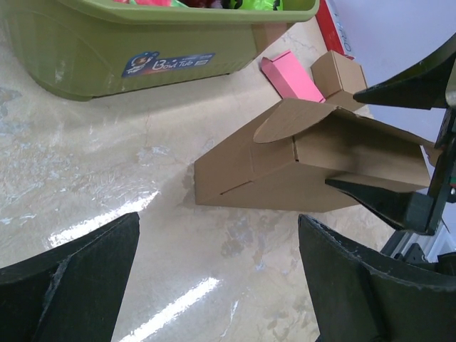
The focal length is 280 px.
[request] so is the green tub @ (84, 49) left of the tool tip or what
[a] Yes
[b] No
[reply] a
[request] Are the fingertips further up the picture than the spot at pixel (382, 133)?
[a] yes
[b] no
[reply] b
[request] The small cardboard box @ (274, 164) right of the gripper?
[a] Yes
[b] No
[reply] a
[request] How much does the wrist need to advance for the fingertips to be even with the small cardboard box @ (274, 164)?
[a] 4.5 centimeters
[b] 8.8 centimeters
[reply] b
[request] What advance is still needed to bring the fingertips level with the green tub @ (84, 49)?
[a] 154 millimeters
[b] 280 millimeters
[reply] a
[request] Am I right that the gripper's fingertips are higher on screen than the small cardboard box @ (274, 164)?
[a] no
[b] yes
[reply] a
